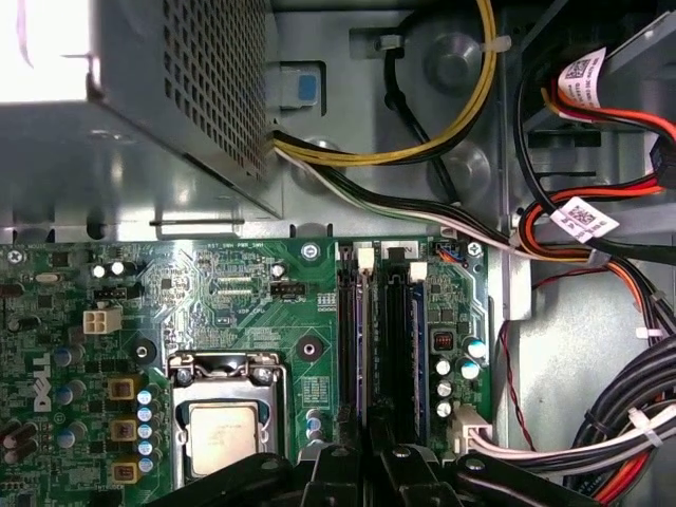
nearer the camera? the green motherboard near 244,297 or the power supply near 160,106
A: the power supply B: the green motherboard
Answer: A
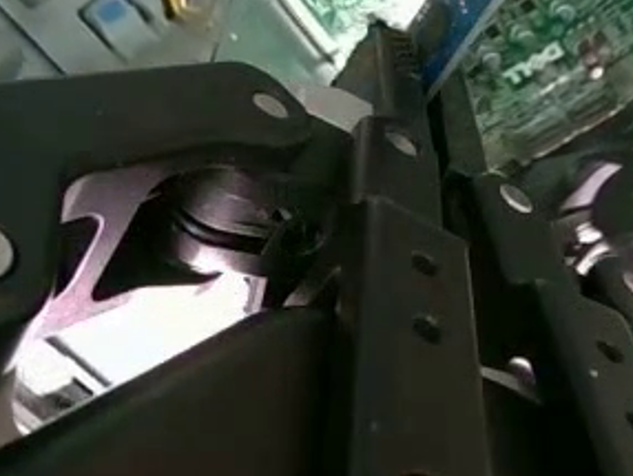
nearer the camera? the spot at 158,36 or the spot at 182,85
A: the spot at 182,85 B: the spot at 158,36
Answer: A
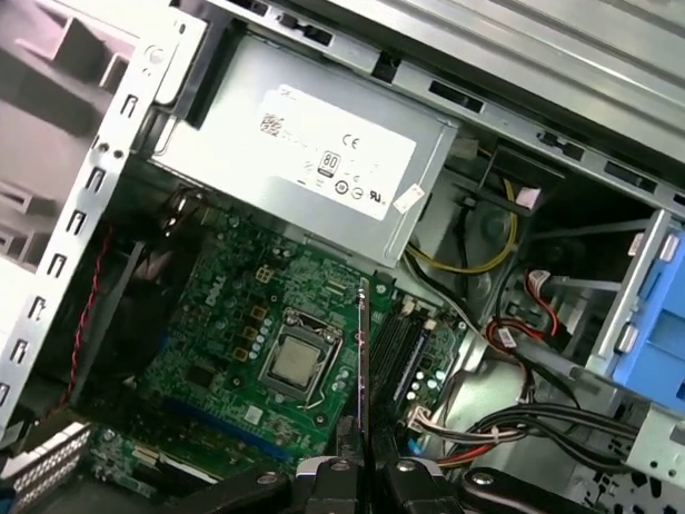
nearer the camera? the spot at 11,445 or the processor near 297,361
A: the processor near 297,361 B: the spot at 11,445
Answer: B
